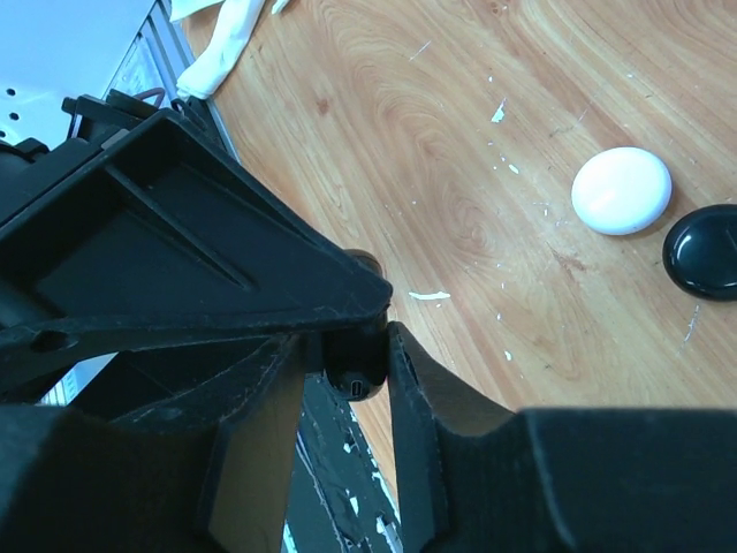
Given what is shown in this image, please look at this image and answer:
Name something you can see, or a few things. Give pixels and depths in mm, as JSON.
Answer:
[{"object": "white puck", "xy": [622, 190], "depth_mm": 245}, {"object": "black puck", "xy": [705, 252], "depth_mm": 220}]

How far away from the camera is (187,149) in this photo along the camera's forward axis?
0.12 metres

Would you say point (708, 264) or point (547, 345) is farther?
point (547, 345)

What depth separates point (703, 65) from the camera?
0.24 metres

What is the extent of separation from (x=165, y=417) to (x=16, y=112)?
1.318ft

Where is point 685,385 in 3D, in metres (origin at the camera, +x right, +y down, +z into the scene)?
(0.171, 0.060, 0.237)

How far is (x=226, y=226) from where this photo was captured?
12.2 centimetres

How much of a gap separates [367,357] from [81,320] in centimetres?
7.6

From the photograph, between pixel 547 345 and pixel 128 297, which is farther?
pixel 547 345

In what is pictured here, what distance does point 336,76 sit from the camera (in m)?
0.41

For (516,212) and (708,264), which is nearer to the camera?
(708,264)

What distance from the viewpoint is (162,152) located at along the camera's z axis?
12.3 centimetres

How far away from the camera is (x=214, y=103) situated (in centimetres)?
52.2

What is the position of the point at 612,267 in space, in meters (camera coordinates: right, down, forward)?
(0.145, -0.003, 0.262)

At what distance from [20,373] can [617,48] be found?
32.8 cm

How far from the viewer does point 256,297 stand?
0.376 ft

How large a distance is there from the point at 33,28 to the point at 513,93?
0.65 m

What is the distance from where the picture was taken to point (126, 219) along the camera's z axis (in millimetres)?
119
